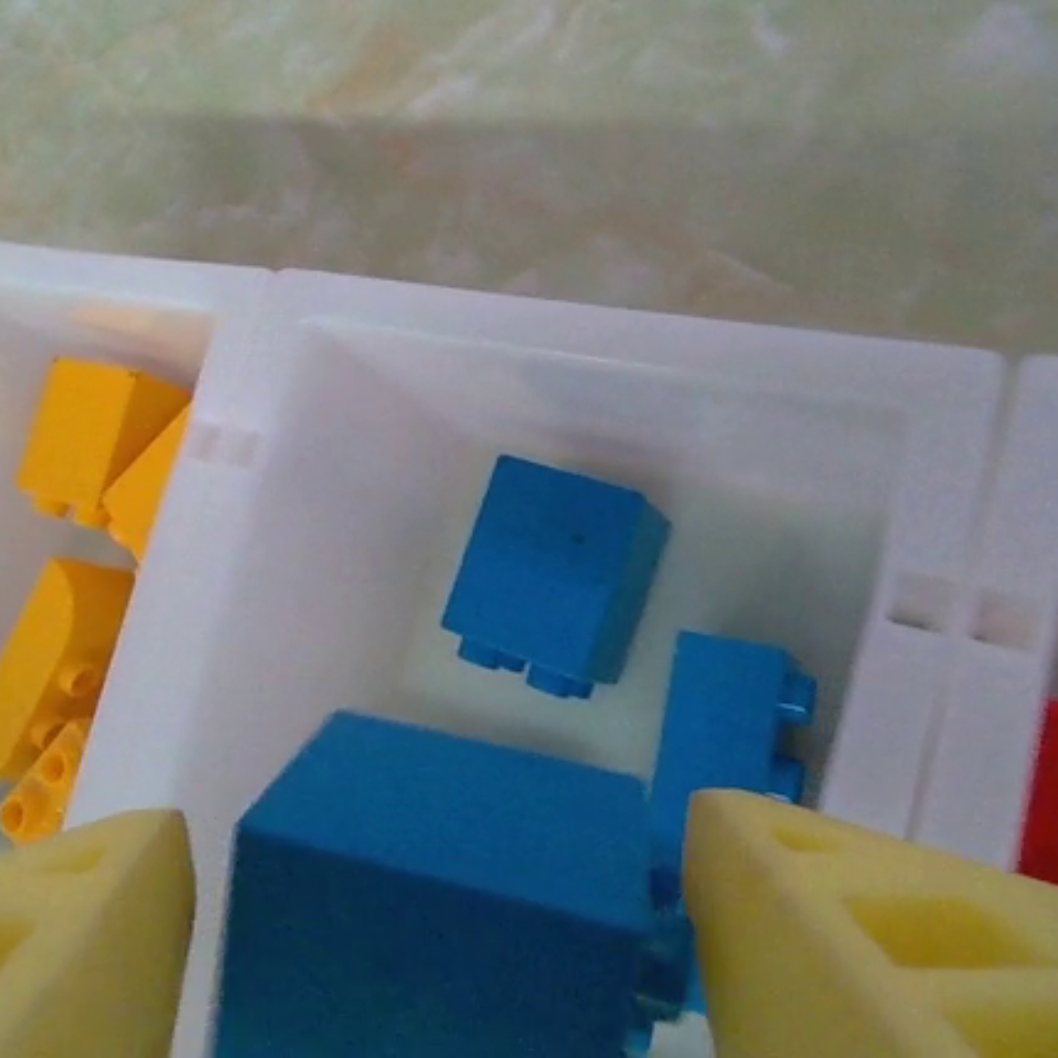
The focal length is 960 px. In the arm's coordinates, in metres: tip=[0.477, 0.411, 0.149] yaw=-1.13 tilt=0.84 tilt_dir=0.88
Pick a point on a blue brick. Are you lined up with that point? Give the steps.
Blue brick: at (414, 950)
Going straight down, the gripper lands at: (435, 844)
Gap right in the image ≈ 0.000 m
Gap up in the image ≈ -0.010 m
Image right, in the arm's axes = (cos(yaw), sin(yaw)) = (cos(-1.13), sin(-1.13)) = (0.427, -0.904)
Image up, in the arm's axes = (-sin(yaw), cos(yaw)) = (0.904, 0.427)
Move = gap right × image right + gap up × image up = 0.000 × (0.427, -0.904) + (-0.010) × (0.904, 0.427) = (-0.009, -0.004) m
Goal = tip + move = (0.477, 0.411) + (-0.009, -0.004) = (0.468, 0.407) m
Length of the move = √((-0.009)² + (-0.004)²) = 0.010 m
Lined up (within 0.02 m)? 0.010 < 0.02, so yes
